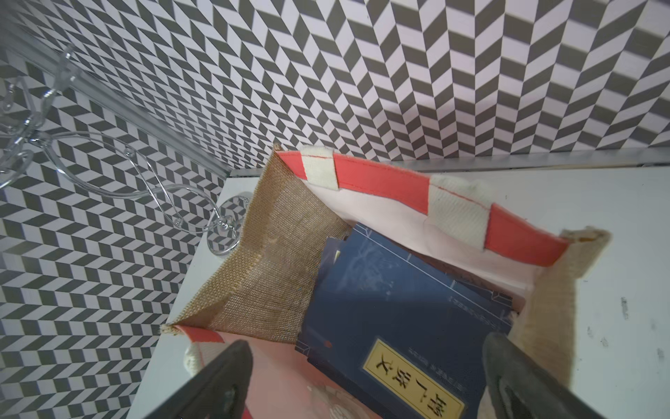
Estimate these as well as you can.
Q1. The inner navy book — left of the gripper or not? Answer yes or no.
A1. no

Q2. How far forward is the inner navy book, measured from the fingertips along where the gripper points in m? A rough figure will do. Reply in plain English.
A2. The axial distance from the jaws to the inner navy book is 0.10 metres.

